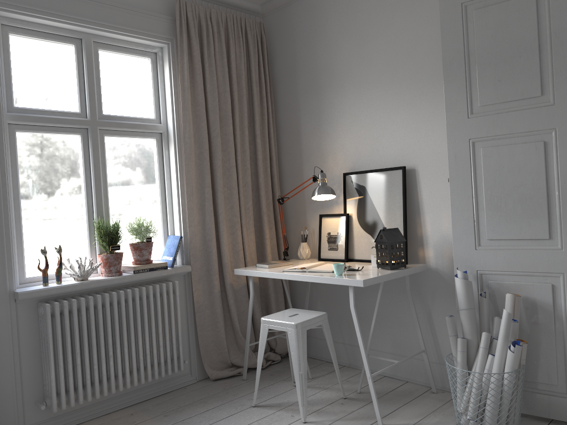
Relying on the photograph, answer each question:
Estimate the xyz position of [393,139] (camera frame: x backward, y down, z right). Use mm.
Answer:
(-3178, -460, 711)

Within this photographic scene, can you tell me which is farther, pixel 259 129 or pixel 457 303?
pixel 259 129

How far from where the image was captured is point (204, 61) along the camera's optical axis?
346 centimetres

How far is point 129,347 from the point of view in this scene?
3.02m

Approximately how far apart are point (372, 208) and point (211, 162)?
117 cm

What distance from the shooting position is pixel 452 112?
2718mm

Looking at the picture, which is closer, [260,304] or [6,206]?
[6,206]

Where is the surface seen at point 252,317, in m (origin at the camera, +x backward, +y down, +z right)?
(-3.64, 0.79, -0.23)

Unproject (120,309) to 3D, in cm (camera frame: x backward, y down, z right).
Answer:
(-296, 59, -98)

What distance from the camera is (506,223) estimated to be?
2.58m

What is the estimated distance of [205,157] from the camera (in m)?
3.41

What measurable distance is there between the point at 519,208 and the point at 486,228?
192mm

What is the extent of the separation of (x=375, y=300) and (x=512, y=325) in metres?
1.06

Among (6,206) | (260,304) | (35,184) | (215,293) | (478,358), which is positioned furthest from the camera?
(260,304)

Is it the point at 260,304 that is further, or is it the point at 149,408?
the point at 260,304

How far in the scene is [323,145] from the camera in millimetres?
3608

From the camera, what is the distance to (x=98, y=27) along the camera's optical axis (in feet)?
9.97

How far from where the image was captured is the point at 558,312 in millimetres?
2460

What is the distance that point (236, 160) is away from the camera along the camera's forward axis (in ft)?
11.9

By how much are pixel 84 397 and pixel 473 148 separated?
260 centimetres

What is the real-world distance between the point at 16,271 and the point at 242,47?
2.18 meters

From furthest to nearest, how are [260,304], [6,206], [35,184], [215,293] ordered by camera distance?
[260,304] > [215,293] > [35,184] > [6,206]

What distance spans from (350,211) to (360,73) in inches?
37.2
